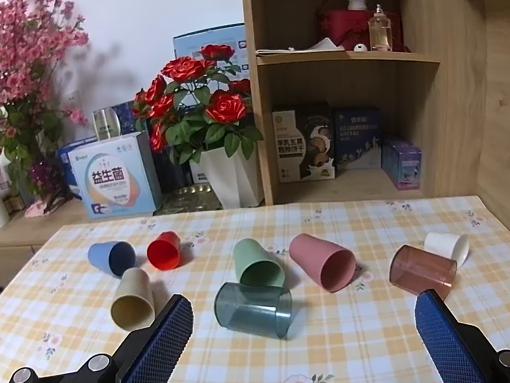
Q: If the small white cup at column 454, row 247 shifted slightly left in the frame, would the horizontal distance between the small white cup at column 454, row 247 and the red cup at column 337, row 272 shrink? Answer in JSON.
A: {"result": "yes"}
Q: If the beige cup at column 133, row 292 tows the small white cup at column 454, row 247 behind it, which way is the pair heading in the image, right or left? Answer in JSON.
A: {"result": "left"}
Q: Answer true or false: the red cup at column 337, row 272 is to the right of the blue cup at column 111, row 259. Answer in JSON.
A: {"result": "true"}
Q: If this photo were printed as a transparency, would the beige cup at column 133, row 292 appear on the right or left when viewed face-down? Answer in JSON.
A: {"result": "right"}
